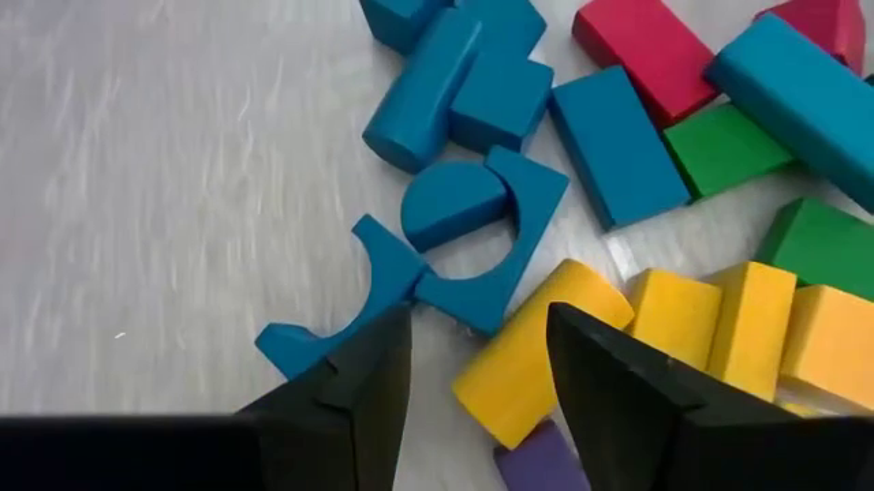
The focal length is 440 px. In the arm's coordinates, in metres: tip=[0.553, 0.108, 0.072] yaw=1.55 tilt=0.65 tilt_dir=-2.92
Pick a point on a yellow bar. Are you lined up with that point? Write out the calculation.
Yellow bar: pixel (526, 358)
Going straight down, the gripper lands at: (488, 331)
Error right in the picture: about 0.012 m
Error up in the picture: about -0.009 m
Picture right, in the arm's axes = (cos(yaw), sin(yaw)) = (cos(1.55), sin(1.55)) = (0.021, 1.000)
Picture up, in the arm's axes = (-sin(yaw), cos(yaw)) = (-1.000, 0.021)
Move = error right * picture right + error up * picture up = 0.012 * (0.021, 1.000) + (-0.009) * (-1.000, 0.021) = (0.009, 0.012) m
Goal = tip + move = (0.553, 0.108) + (0.009, 0.012) = (0.562, 0.120) m
Length of the move = sqrt(0.009^2 + 0.012^2) = 0.015 m
Lined up (within 0.02 m)? 0.015 < 0.02, so yes
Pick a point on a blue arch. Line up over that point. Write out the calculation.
Blue arch: pixel (387, 281)
Going straight down, the gripper lands at: (488, 331)
Error right in the picture: about -0.033 m
Error up in the picture: about 0.016 m
Picture right, in the arm's axes = (cos(yaw), sin(yaw)) = (cos(1.55), sin(1.55)) = (0.021, 1.000)
Picture up, in the arm's axes = (-sin(yaw), cos(yaw)) = (-1.000, 0.021)
Move = error right * picture right + error up * picture up = -0.033 * (0.021, 1.000) + 0.016 * (-1.000, 0.021) = (-0.017, -0.033) m
Goal = tip + move = (0.553, 0.108) + (-0.017, -0.033) = (0.536, 0.075) m
Length of the move = sqrt((-0.017)^2 + (-0.033)^2) = 0.037 m
Lined up before moving (within 0.02 m)? 0.037 >= 0.02, so no
